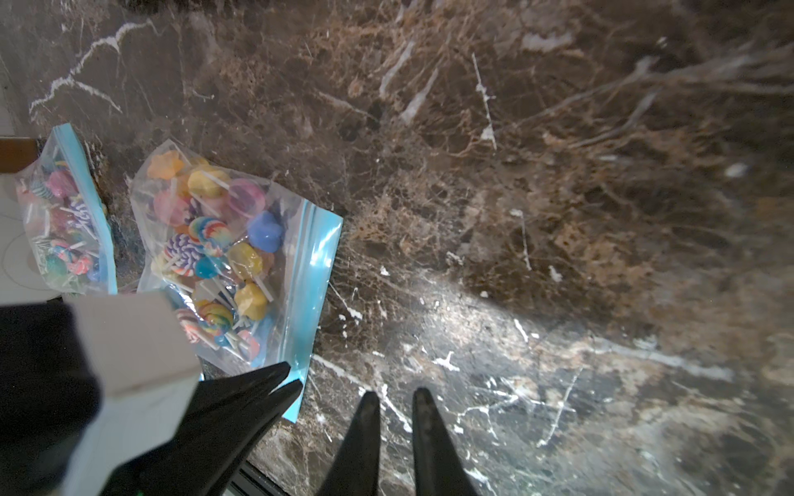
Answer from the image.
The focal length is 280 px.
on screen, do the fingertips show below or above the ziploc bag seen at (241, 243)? Below
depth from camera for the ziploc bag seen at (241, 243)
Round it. About 0.18 m
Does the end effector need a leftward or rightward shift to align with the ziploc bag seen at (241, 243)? Left
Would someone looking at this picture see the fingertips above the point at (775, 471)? Yes
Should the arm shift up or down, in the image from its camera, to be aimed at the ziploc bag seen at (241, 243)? Up
